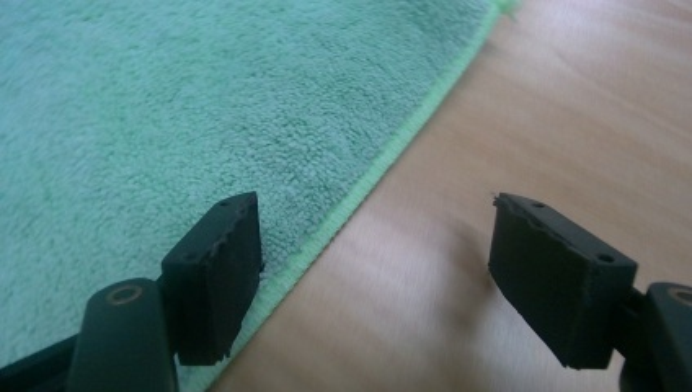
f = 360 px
The depth of the counter at pixel column 572, row 105 is 0.132 m.
The front-to-back separation from pixel column 317, row 222 back to pixel column 619, row 159 is 0.028 m.
Looking through the camera, pixel column 111, row 255 is about 0.090 m away.
Measured from the camera, pixel column 335, row 26 sits behind pixel column 227, row 115 by 0.021 m.
Pixel column 619, row 159 and the counter at pixel column 572, row 105 sit about 0.025 m from each other.
The Euclidean distance from pixel column 227, row 115 to pixel column 332, row 165 measures 0.037 m.
Looking through the camera, pixel column 332, row 165 is about 0.103 m away.
